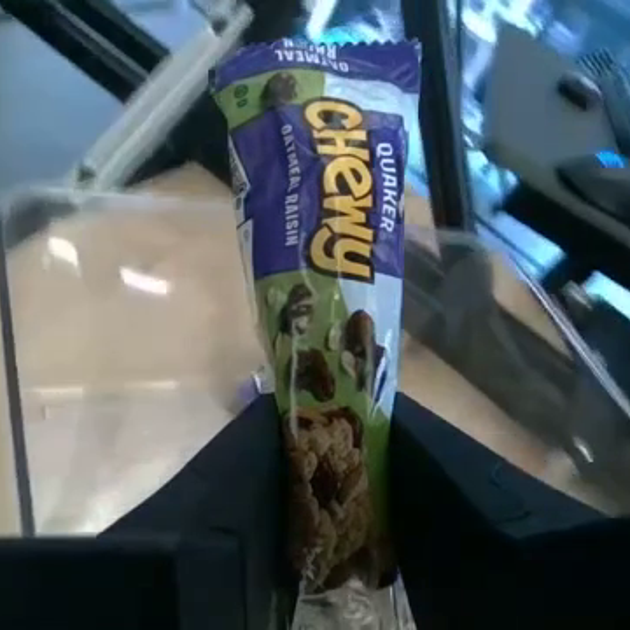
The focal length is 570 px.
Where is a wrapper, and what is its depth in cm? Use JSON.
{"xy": [317, 102], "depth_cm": 8.9}
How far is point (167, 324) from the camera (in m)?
0.287
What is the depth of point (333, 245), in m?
0.085
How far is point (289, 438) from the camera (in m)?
0.085
